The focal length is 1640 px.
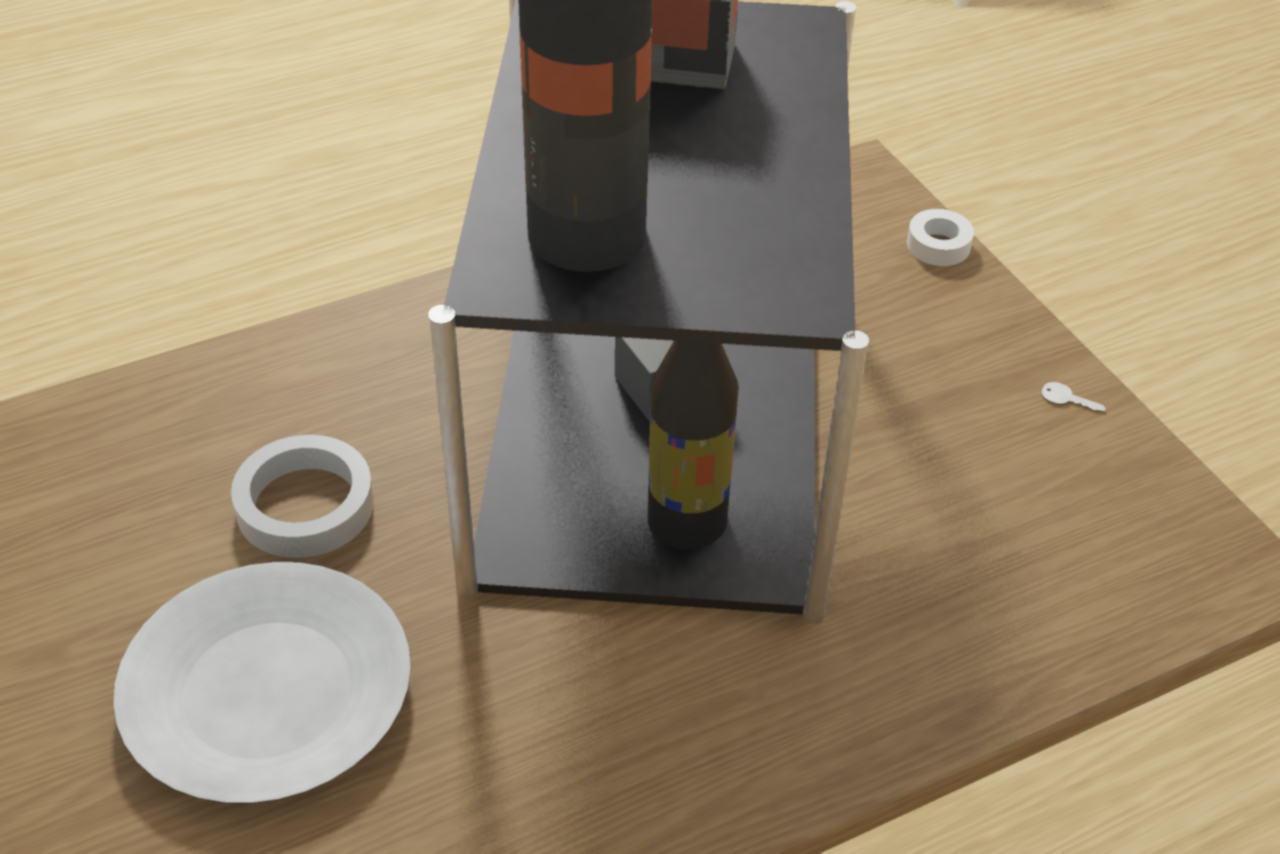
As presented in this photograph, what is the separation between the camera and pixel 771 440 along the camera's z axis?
1.28 m

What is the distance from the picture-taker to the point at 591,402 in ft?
4.28

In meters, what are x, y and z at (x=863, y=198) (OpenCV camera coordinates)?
(0.207, -0.211, 1.512)

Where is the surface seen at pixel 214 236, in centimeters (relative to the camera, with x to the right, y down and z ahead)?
(-66.0, -29.6, 253.9)

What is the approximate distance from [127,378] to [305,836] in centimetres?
46.3

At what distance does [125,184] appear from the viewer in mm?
2627

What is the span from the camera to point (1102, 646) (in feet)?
3.80

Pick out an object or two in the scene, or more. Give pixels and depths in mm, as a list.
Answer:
- bottle [691, 444]: 1120 mm

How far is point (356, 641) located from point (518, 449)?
21.1cm

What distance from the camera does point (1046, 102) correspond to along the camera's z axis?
2.83 metres

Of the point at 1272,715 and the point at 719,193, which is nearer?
the point at 719,193

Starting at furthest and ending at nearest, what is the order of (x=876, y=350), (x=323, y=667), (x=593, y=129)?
1. (x=876, y=350)
2. (x=323, y=667)
3. (x=593, y=129)

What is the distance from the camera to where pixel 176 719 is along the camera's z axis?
3.587ft

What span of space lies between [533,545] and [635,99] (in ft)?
1.26

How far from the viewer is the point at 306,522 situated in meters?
1.19

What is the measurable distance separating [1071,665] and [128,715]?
2.112 ft

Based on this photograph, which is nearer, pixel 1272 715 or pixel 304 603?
pixel 304 603

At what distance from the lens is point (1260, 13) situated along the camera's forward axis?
3.05 meters
